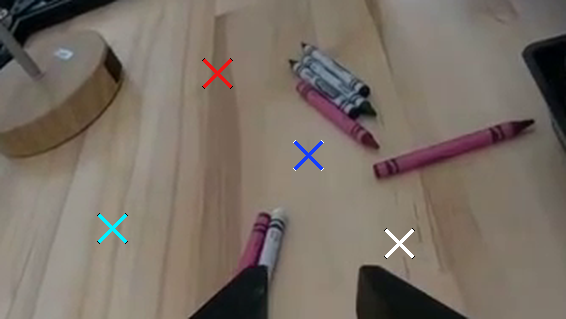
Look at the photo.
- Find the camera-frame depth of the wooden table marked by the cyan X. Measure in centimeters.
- Approximately 37.3 cm.
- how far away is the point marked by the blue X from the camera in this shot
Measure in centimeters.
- Approximately 35.8 cm.
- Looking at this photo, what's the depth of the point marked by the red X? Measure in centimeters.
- Approximately 46.4 cm.
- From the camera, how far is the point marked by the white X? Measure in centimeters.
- Approximately 29.0 cm.
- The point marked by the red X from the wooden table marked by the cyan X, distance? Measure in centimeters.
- Approximately 16.2 cm.
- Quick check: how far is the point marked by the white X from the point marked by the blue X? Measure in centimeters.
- Approximately 9.4 cm.
